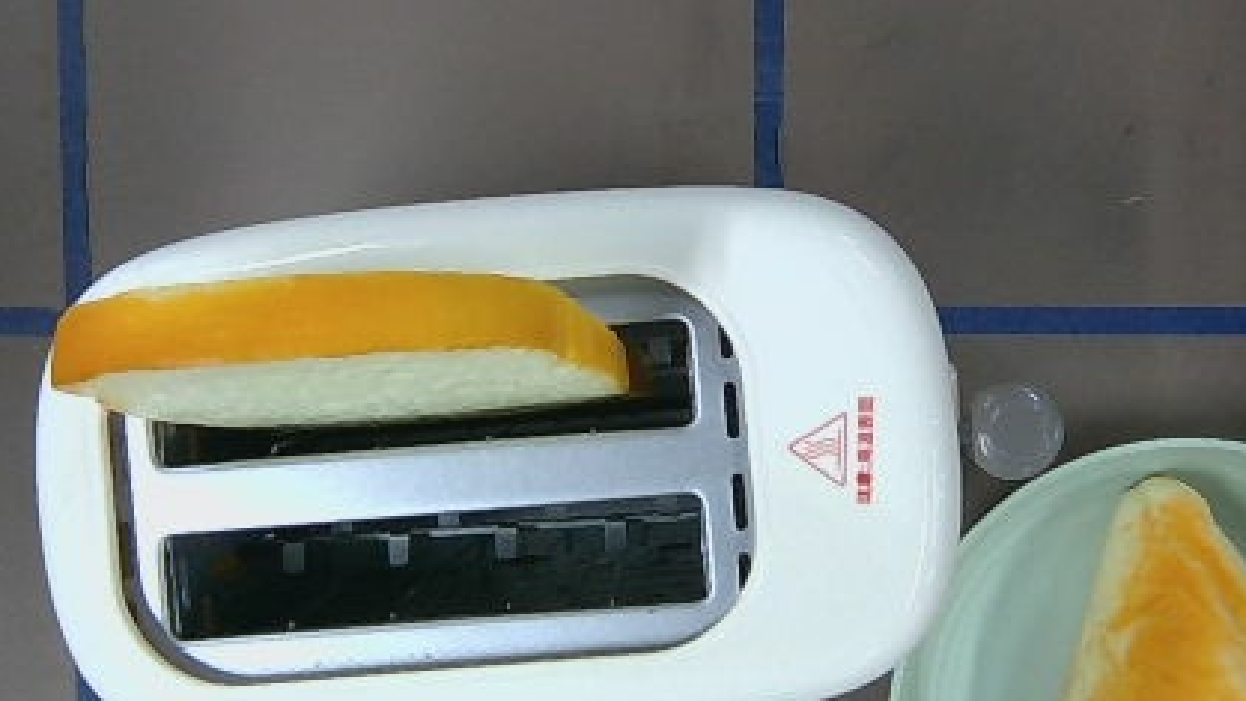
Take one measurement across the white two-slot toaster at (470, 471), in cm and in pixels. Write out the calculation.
Physical size ~ 22.0 cm
Opposite edges: (39, 511), (956, 427)
Size in the image = sqrt((956 - 39)**2 + (511 - 427)**2) = 921 px
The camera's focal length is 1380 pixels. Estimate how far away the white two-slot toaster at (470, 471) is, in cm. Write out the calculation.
Distance = focal length * physical size / size in the image = 1380 * 22.0 / 921 = 33.0 cm
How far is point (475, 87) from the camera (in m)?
0.483
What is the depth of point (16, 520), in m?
0.498
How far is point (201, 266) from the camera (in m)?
0.328
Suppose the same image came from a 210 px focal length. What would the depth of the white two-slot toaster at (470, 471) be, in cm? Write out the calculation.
Distance = focal length * physical size / size in the image = 210 * 22.0 / 921 = 5.0 cm
